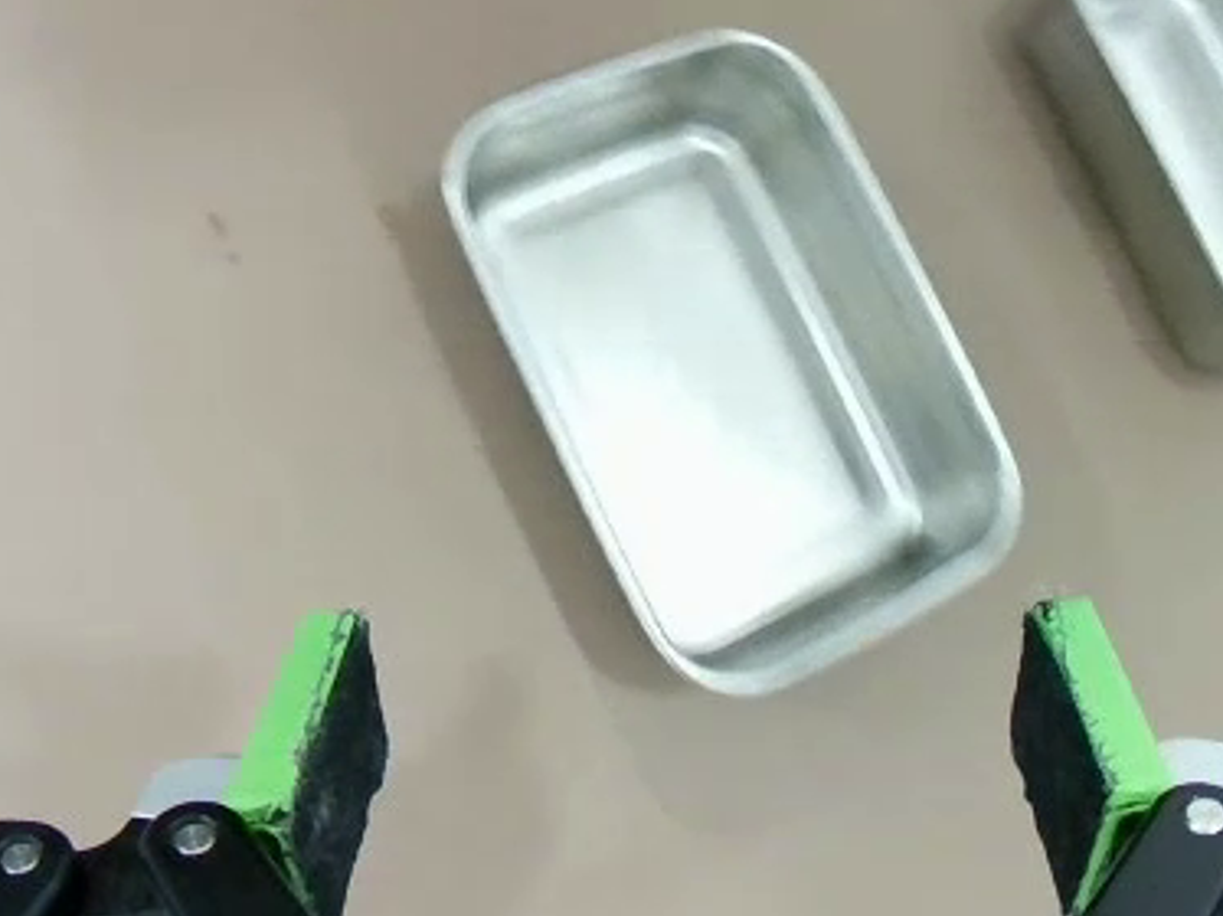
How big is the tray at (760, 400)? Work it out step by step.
Physical size: about 16.7 cm
Edges: (592, 70), (875, 635)
Size in pixels = sqrt((875 - 592)^2 + (635 - 70)^2) = 632 px
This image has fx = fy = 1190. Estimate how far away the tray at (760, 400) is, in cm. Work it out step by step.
Distance from the camera = focal length * physical size / size in pixels = 1190 * 16.7 / 632 = 31.4 cm
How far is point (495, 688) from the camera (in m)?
0.293
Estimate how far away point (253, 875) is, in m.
0.088
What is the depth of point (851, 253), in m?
0.332
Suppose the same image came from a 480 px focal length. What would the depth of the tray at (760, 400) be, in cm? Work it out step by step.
Distance from the camera = focal length * physical size / size in pixels = 480 * 16.7 / 632 = 12.7 cm
